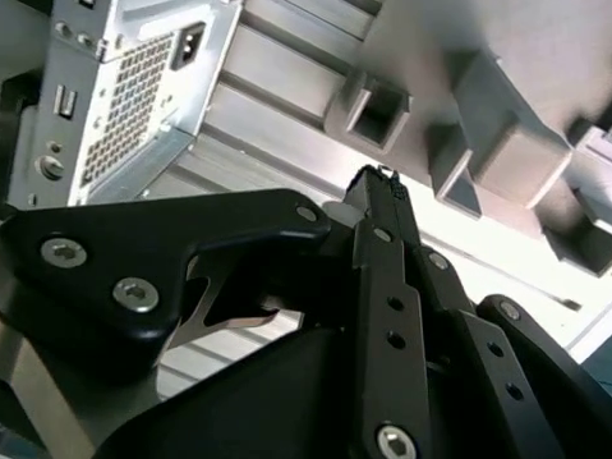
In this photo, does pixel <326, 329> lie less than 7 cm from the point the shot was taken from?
no
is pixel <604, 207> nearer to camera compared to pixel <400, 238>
no
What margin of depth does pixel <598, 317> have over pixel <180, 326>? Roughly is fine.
approximately 29 cm
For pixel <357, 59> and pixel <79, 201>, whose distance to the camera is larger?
pixel <357, 59>
